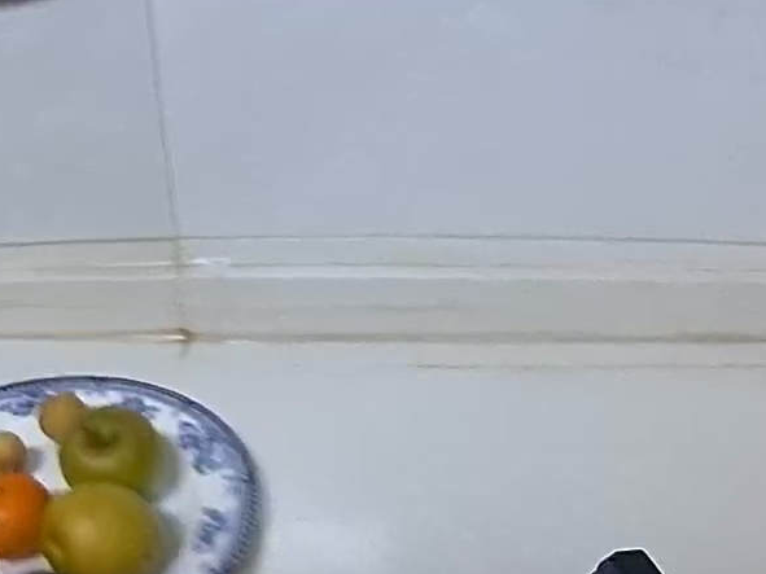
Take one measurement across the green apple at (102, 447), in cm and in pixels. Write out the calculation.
Actual span: about 4.5 cm
Edge pixels: (61, 443), (157, 453)
Span in the image = sqrt((157 - 61)^2 + (453 - 443)^2) = 97 px
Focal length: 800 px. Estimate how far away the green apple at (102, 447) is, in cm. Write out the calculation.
Distance from the camera = focal length * actual span / span in the image = 800 * 4.5 / 97 = 37.1 cm
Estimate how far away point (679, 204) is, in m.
0.445
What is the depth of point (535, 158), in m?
0.444
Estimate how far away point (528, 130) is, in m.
0.436
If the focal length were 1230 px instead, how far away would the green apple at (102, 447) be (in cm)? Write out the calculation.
Distance from the camera = focal length * actual span / span in the image = 1230 * 4.5 / 97 = 57.1 cm
